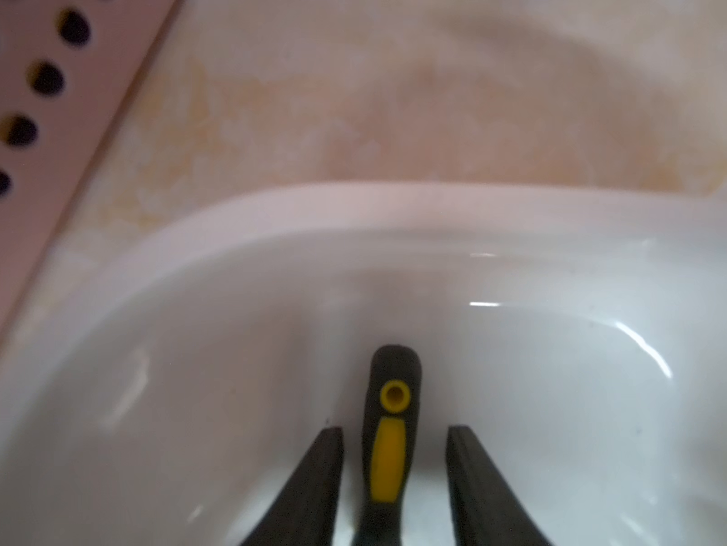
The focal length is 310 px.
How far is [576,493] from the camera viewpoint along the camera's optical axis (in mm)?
96

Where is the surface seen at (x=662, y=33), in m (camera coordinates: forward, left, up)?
(0.096, -0.105, 0.079)

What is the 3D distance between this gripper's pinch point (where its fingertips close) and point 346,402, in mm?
19

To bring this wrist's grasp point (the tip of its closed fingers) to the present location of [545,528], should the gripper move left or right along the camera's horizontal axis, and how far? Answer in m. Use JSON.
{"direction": "right", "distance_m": 0.051}

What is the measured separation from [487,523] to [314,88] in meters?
0.122

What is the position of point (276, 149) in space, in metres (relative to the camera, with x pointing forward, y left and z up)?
(0.106, 0.029, 0.039)

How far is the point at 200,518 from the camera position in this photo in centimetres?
10.4

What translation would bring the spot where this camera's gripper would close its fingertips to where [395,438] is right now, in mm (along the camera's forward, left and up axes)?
(-15, 1, 9)

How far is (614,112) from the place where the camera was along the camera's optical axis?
3.81 inches

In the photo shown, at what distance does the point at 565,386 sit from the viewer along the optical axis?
0.097 metres

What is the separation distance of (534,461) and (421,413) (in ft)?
0.135

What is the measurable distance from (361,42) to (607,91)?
0.284 ft

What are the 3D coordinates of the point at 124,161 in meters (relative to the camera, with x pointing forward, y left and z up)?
(0.110, 0.079, 0.035)

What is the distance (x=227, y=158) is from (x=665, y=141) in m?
0.150

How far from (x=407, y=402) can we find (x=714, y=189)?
0.124 meters

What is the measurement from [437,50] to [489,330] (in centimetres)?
9.1

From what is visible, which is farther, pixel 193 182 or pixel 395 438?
pixel 193 182

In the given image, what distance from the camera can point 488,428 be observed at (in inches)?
3.91

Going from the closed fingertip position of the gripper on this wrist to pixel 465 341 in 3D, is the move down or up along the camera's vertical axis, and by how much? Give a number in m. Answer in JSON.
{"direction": "up", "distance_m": 0.028}

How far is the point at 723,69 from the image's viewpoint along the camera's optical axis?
94 mm

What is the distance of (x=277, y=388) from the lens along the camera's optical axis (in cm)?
10.2

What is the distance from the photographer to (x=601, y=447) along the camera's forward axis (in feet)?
0.313

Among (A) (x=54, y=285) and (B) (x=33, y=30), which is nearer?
(B) (x=33, y=30)

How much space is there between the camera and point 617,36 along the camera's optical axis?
0.320 feet
